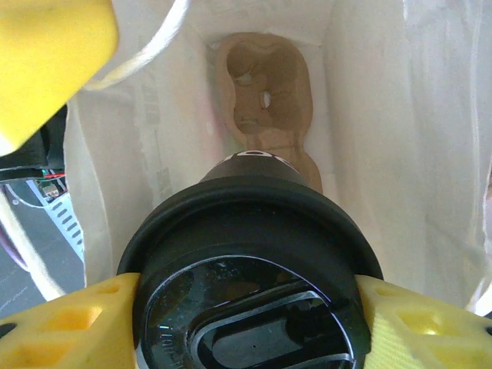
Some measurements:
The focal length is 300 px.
### In a nearest-first ordering of the pulp carrier at (264, 92) and the black-lidded takeout coffee at (250, 223) by distance from the camera, would placing the black-lidded takeout coffee at (250, 223) second be wrong or correct?
wrong

### Subtracting the camera distance of the pulp carrier at (264, 92) from that of the black-lidded takeout coffee at (250, 223), is the result negative or positive?
negative

### If the image were displayed upside down on a monitor, which of the pulp carrier at (264, 92) or the black-lidded takeout coffee at (250, 223) would a viewer see further up the screen?
the black-lidded takeout coffee

